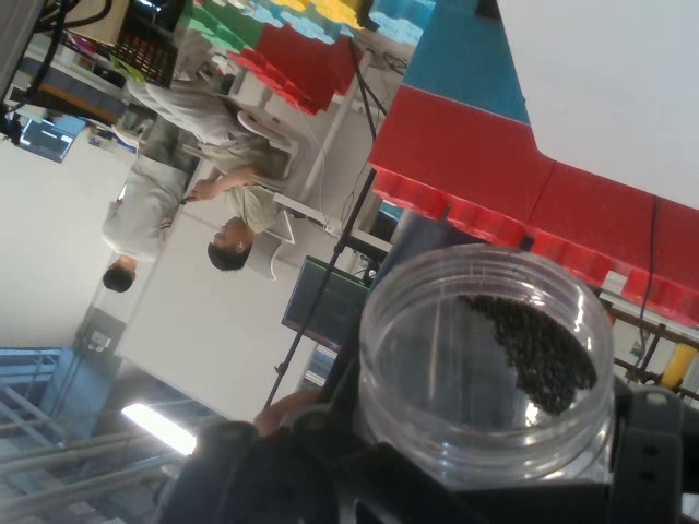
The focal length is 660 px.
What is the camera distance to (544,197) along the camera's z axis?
1003mm

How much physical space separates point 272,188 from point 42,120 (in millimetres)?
2700

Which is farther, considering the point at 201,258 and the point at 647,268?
the point at 201,258

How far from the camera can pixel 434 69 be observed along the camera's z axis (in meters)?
1.089

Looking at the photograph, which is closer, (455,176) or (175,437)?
(455,176)

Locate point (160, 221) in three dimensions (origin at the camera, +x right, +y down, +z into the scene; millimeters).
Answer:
(-1092, -221, 3750)

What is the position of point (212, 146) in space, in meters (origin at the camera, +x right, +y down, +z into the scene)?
(-0.636, -0.513, 2.996)

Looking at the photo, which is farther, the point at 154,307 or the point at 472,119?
the point at 154,307

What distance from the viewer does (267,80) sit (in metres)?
2.286

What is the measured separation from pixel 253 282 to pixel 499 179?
2.310m

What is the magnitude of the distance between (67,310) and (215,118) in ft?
11.116

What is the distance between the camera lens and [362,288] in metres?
2.644

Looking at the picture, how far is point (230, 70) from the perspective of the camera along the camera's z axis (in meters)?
3.536

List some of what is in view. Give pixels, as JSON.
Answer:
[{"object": "jar", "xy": [482, 360]}]

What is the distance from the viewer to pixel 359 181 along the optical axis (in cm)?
281.8

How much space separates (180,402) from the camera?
531.5 cm

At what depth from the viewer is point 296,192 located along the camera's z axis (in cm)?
284.3

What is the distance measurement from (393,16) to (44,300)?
16.442 feet
